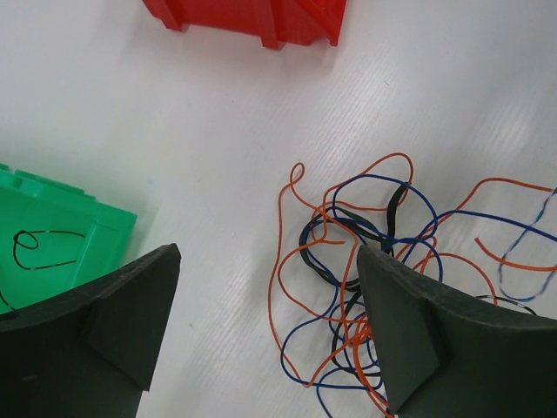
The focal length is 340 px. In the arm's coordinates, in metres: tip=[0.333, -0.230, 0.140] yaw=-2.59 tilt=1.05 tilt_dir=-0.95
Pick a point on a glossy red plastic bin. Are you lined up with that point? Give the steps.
Glossy red plastic bin: at (279, 21)
Going straight down, the gripper lands at: (293, 257)
Gap right in the picture ≈ -0.005 m
Gap up in the picture ≈ 0.177 m
Picture right, in the arm's axes = (cos(yaw), sin(yaw)) = (cos(-2.59), sin(-2.59)) = (-0.852, -0.524)
Picture up, in the arm's axes = (-sin(yaw), cos(yaw)) = (0.524, -0.852)
Move = gap right × picture right + gap up × picture up = -0.005 × (-0.852, -0.524) + 0.177 × (0.524, -0.852) = (0.097, -0.148) m
New position = tip + move = (0.333, -0.230) + (0.097, -0.148) = (0.430, -0.378) m
Distance to move = √(0.097² + (-0.148)²) = 0.177 m
Lined up (within 0.02 m)? 0.177 ≥ 0.02, so no
